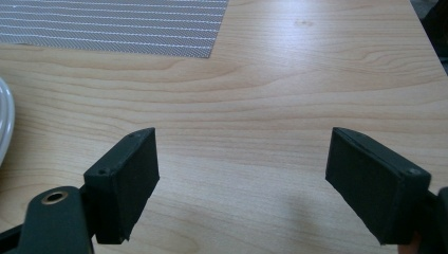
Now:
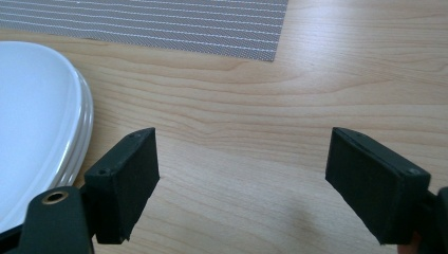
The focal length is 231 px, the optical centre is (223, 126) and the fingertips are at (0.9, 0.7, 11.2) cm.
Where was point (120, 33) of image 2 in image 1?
[58, 37]
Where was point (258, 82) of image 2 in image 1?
[192, 79]
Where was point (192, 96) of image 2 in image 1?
[126, 98]
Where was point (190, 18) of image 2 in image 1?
[130, 19]
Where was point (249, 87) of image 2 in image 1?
[183, 85]
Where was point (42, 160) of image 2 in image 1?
out of view
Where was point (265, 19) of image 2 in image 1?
[204, 16]
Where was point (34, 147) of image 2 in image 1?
out of view
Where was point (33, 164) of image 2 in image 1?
out of view
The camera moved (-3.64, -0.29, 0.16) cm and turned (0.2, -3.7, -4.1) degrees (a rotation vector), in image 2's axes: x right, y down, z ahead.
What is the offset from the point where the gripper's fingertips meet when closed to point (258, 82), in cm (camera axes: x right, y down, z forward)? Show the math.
Same point in image 1: (192, 79)
Lens distortion: small
With the camera's turn undone = (192, 79) rotated by (-0.2, 3.7, 4.1) degrees = (210, 79)
Disparity in x = 210 - 258 = -48 px
Pixels from centre = 210 - 223 = -13 px
Depth = (focal length * move right - pixels from centre * move ahead) / disparity = (231 * (-3.64) - (-13) * 0.16) / (-48) = (-840.84 - (-2.08)) / (-48) = -838.76 / (-48) = 17.5 cm
Right of the camera = (x - centre x) * depth / focal length = (258 - 223) * 17.5 / 231 = 2.7 cm
Down from the camera = (y - centre y) * depth / focal length = (82 - 126) * 17.5 / 231 = -3.3 cm
Offset = (right, down, depth) - fingertips = (2.7, -3.3, 17.5) - (0.9, 0.7, 11.2) = (1.8, -4.0, 6.3) cm
Between the fingers? no
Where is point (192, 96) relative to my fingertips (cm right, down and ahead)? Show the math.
Same point in image 1: (126, 98)
Lens distortion: small
With the camera's turn undone = (126, 98) rotated by (-0.2, 3.7, 4.1) degrees = (145, 93)
Disparity in x = 145 - 192 = -47 px
Pixels from centre = 145 - 223 = -78 px
Depth = (focal length * move right - pixels from centre * move ahead) / disparity = (231 * (-3.64) - (-78) * 0.16) / (-47) = (-840.84 - (-12.48)) / (-47) = -828.36 / (-47) = 17.6 cm
Right of the camera = (x - centre x) * depth / focal length = (192 - 223) * 17.6 / 231 = -2.4 cm
Down from the camera = (y - centre y) * depth / focal length = (96 - 126) * 17.6 / 231 = -2.3 cm
Offset = (right, down, depth) - fingertips = (-2.4, -2.3, 17.6) - (0.9, 0.7, 11.2) = (-3.3, -3.0, 6.4) cm
Between the fingers? no
